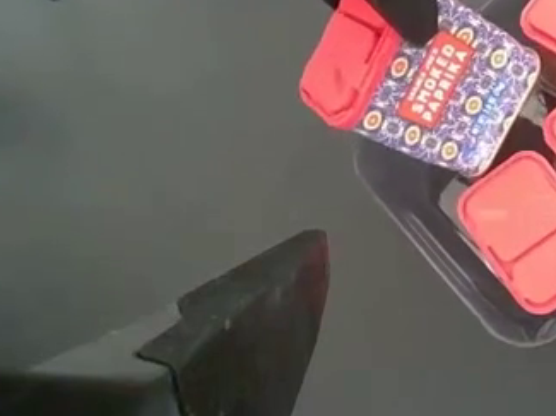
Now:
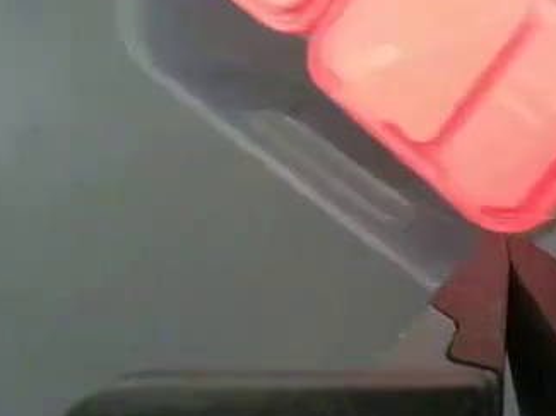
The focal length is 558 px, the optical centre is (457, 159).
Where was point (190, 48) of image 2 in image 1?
hidden
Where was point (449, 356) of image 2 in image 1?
on the gripper
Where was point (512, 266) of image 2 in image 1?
on the gripper
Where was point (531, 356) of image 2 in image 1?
on the gripper
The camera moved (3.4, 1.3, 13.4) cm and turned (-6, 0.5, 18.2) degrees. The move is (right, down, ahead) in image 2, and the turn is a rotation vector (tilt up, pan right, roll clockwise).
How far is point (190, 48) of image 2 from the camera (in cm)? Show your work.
Same point in image 1: hidden, so can't triangulate
Depth by eye ≈ 24.3 cm
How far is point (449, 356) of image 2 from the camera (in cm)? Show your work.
Same point in image 1: it moves with the camera, so can't triangulate
Depth by eye ≈ 6.1 cm
